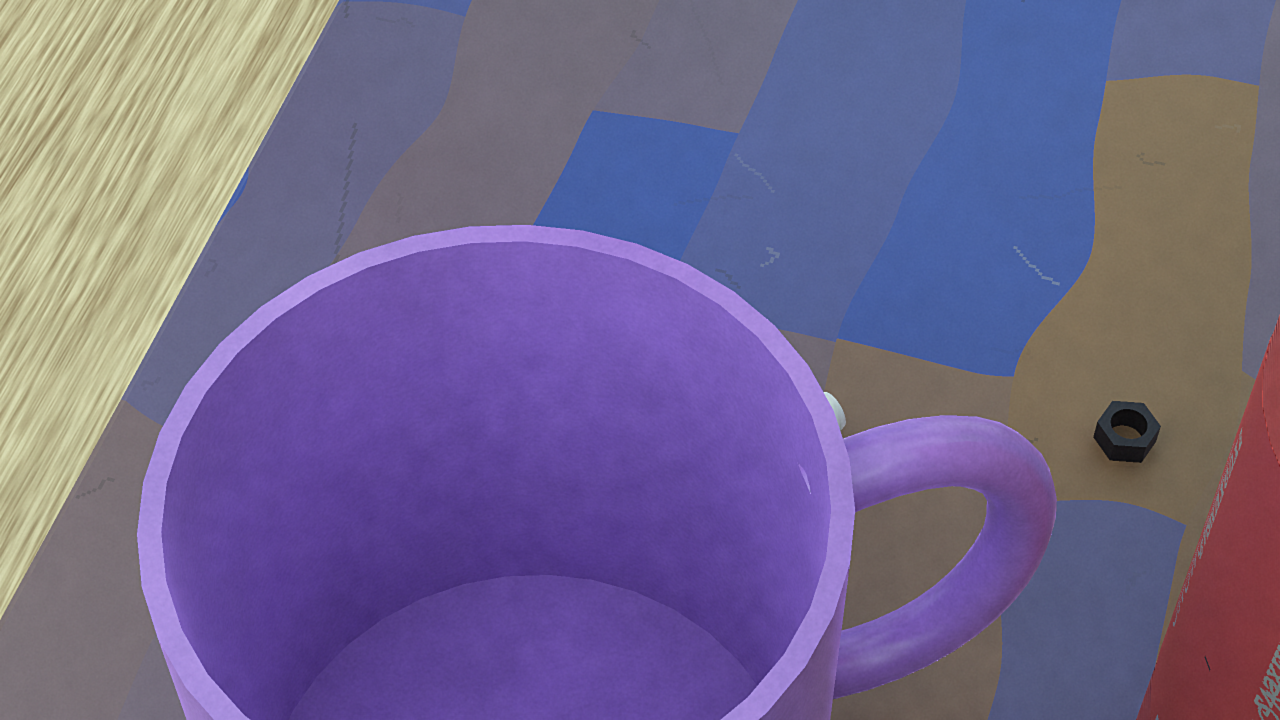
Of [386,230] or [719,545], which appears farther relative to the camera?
[386,230]

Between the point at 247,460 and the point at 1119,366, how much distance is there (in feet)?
0.565

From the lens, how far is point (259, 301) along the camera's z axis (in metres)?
0.420

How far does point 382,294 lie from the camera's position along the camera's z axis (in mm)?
312

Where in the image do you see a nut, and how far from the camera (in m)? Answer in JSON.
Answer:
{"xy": [1131, 419], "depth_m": 0.399}

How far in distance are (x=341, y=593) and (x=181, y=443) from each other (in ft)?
0.245

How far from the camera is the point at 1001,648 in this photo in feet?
1.226

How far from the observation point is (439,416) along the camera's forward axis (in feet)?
1.111

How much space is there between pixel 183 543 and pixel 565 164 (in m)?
0.164

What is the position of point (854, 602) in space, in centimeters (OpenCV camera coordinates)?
(3.6, 4.1, 37.9)

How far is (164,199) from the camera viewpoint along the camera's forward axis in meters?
1.394

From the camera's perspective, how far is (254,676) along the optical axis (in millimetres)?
341

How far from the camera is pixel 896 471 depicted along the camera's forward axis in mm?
300

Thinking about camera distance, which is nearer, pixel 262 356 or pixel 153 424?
pixel 262 356

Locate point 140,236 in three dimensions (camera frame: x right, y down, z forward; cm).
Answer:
(-30.6, -7.6, 137.5)

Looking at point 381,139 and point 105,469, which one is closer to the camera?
point 105,469

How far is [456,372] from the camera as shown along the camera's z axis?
0.331 meters

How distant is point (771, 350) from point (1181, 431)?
131 millimetres
